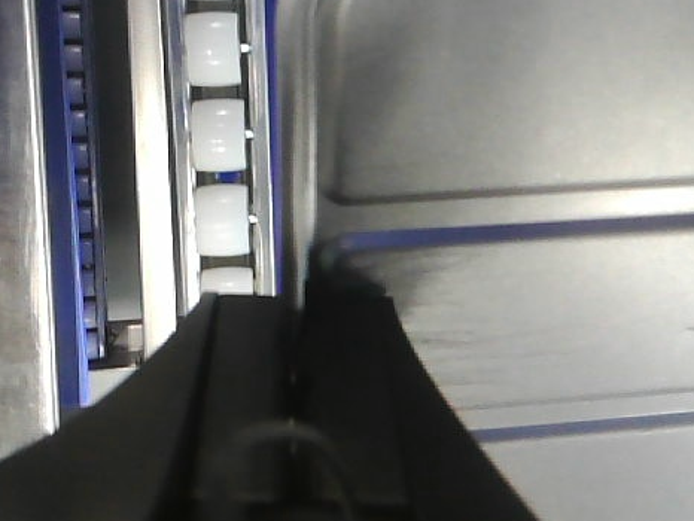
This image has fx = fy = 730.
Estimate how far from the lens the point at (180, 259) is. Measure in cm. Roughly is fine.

31 cm.

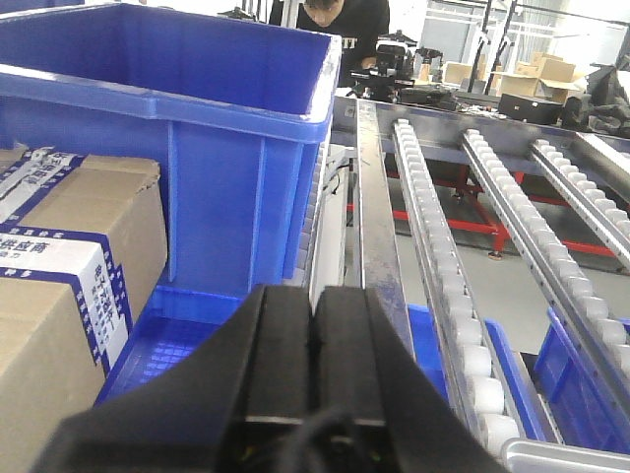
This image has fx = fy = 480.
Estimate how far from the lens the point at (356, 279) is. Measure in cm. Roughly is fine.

46 cm.

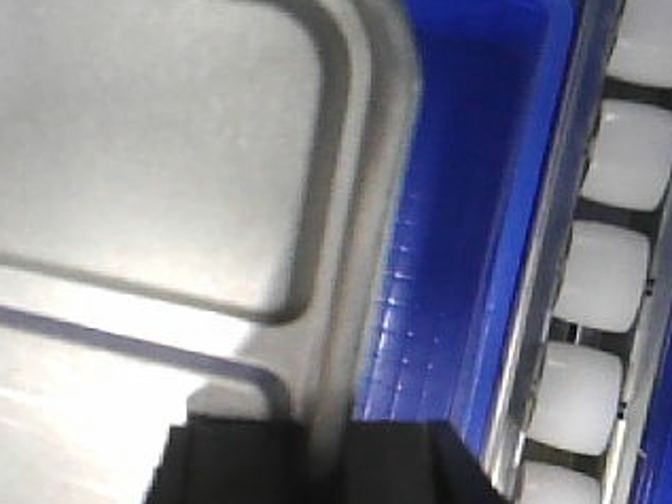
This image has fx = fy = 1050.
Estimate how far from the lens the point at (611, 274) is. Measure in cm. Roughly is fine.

29 cm.

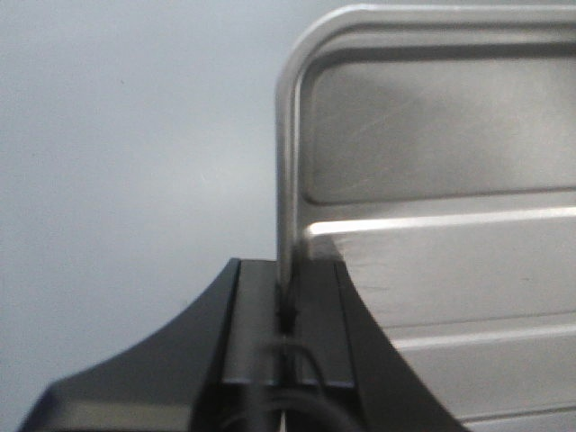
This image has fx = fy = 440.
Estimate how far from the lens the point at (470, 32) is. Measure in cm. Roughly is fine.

11 cm.

